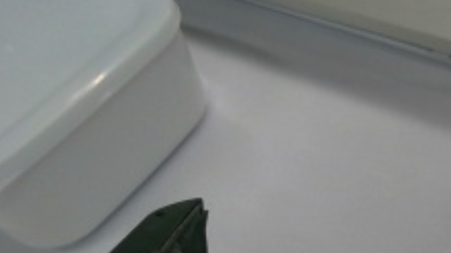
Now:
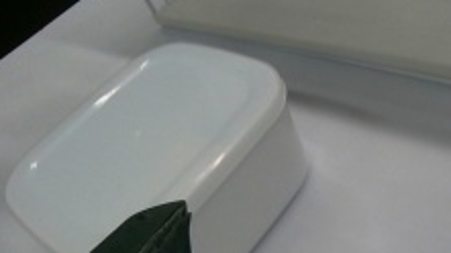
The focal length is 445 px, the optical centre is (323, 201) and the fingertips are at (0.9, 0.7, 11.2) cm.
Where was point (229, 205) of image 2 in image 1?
[111, 132]
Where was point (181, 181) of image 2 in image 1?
[52, 100]
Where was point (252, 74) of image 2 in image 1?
out of view
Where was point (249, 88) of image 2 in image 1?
[140, 10]
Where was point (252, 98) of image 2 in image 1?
[141, 21]
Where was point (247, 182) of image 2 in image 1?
[133, 110]
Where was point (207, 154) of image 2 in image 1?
[84, 73]
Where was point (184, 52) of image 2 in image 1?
out of view
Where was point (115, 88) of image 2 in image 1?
out of view
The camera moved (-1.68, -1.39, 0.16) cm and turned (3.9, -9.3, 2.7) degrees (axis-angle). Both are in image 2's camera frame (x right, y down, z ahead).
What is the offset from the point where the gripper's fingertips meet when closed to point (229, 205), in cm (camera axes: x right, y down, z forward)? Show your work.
In image 1: (111, 132)
Lens distortion: small
Corrected for the turn = (111, 132) rotated by (-3.9, 9.3, -2.7) degrees = (193, 174)
Shift in x = 193 − 229 = -36 px
Pixels from centre = 193 − 323 = -130 px
Depth = (focal length × move right − pixels from centre × move ahead) / shift = (445 × (-1.68) − (-130) × 0.16) / (-36) = (-747.6 − (-20.8)) / (-36) = -726.8 / (-36) = 20.2 cm
Right of the camera = (x − centre x) × depth / focal length = (229 − 323) × 20.2 / 445 = -4.3 cm
Down from the camera = (y − centre y) × depth / focal length = (205 − 201) × 20.2 / 445 = 0.2 cm
Offset = (right, down, depth) − fingertips = (-4.3, 0.2, 20.2) − (0.9, 0.7, 11.2) = (-5.2, -0.5, 9.0) cm
Between the fingers? no
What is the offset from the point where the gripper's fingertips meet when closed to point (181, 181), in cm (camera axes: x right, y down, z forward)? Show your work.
In image 1: (52, 100)
Lens distortion: small
Corrected for the turn = (52, 100) rotated by (-3.9, 9.3, -2.7) degrees = (142, 148)
Shift in x = 142 − 181 = -39 px
Pixels from centre = 142 − 323 = -181 px
Depth = (focal length × move right − pixels from centre × move ahead) / shift = (445 × (-1.68) − (-181) × 0.16) / (-39) = (-747.6 − (-28.96)) / (-39) = -718.64 / (-39) = 18.4 cm
Right of the camera = (x − centre x) × depth / focal length = (181 − 323) × 18.4 / 445 = -5.9 cm
Down from the camera = (y − centre y) × depth / focal length = (181 − 201) × 18.4 / 445 = -0.8 cm
Offset = (right, down, depth) − fingertips = (-5.9, -0.8, 18.4) − (0.9, 0.7, 11.2) = (-6.8, -1.5, 7.2) cm
Between the fingers? no
